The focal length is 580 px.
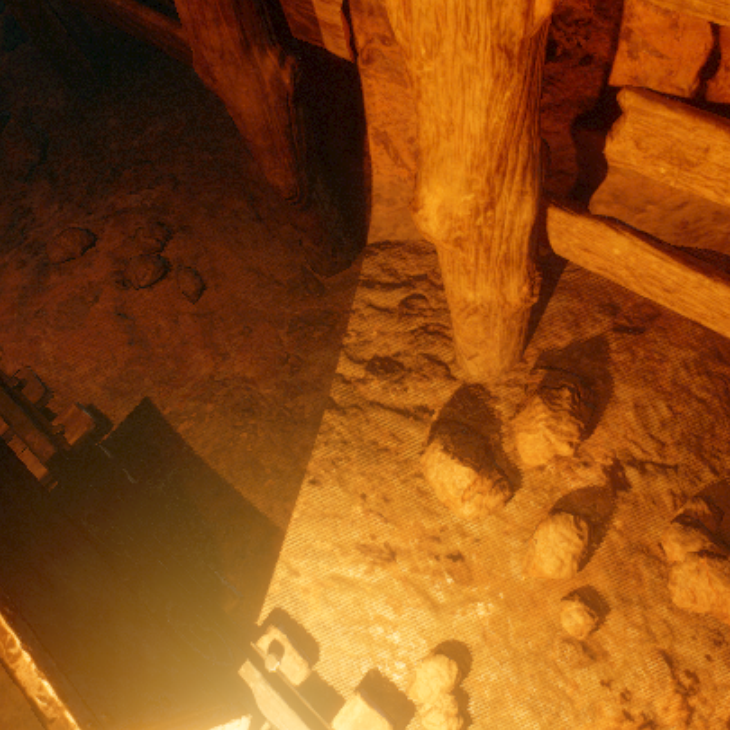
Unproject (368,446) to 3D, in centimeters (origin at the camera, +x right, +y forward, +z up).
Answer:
(2, 286, -39)

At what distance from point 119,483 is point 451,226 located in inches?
82.7

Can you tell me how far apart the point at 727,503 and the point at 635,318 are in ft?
2.89

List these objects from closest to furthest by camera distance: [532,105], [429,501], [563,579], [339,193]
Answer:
[532,105] → [563,579] → [429,501] → [339,193]

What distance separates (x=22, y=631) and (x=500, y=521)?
189cm

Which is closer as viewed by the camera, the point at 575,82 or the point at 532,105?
the point at 532,105

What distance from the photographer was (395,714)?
2433 millimetres

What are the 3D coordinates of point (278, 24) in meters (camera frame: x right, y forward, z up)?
(-0.32, 2.11, 1.29)

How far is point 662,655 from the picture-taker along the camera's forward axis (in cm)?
227

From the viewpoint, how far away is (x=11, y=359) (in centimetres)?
332

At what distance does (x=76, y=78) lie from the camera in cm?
417

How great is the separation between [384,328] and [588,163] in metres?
1.29

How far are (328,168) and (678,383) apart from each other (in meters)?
1.92

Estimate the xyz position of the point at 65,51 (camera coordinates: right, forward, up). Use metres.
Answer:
(-2.12, 4.01, 2.23)

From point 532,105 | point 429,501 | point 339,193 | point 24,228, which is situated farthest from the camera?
point 24,228

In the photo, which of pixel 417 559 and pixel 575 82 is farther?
pixel 417 559

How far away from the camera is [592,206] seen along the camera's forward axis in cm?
266

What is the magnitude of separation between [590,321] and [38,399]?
2.90 m

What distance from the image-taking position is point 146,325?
3383 mm

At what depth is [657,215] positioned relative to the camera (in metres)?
2.53

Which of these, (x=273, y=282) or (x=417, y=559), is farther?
(x=273, y=282)

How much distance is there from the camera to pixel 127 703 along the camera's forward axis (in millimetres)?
1284

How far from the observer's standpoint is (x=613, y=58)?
1.98 meters
